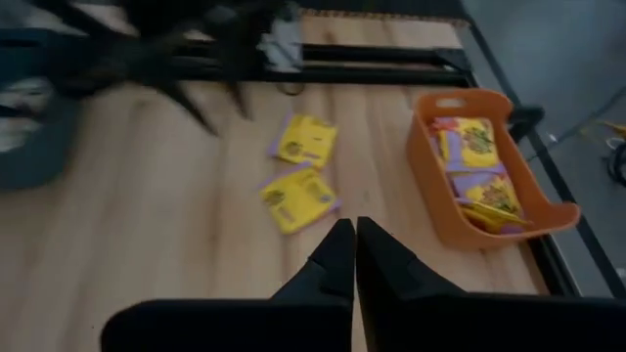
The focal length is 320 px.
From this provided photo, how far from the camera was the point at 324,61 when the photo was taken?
0.53 meters

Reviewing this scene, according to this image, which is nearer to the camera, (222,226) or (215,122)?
(222,226)

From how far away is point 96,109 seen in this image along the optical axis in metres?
0.44

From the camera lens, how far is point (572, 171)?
1.58m

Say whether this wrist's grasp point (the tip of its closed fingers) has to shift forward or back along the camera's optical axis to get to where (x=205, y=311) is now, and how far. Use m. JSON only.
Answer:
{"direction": "back", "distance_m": 0.074}

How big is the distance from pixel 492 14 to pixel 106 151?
2736 mm

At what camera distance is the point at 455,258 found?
379 mm

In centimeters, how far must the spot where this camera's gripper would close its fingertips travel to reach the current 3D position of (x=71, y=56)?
23.3

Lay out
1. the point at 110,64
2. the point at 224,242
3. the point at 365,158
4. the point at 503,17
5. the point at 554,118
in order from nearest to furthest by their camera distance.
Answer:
the point at 110,64
the point at 224,242
the point at 365,158
the point at 554,118
the point at 503,17

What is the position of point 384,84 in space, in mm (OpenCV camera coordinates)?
(115, -155, 527)

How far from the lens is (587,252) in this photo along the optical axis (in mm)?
1346

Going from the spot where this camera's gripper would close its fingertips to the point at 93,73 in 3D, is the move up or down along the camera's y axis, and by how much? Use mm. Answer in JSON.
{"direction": "up", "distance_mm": 92}

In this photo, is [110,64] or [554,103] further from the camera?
[554,103]

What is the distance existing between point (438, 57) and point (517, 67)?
1.87 meters

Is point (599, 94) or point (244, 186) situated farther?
point (599, 94)

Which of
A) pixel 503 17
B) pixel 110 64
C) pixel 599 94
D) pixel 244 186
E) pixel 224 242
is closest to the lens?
pixel 110 64

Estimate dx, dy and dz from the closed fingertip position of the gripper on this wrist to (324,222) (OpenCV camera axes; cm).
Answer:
(0.0, 3.6, 27.8)

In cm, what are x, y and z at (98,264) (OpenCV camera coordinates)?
(-23.2, 9.3, 33.5)

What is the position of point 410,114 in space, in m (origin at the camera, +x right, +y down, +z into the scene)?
(0.148, -0.099, 0.497)

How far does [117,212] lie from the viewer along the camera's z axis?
14.42 inches

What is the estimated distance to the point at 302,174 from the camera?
407 mm

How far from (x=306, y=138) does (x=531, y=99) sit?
6.400ft

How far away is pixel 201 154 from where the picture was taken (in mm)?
420

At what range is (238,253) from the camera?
35.6 centimetres

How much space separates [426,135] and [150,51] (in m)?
0.29

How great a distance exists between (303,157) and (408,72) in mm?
247

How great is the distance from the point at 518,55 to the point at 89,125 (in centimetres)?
244.1
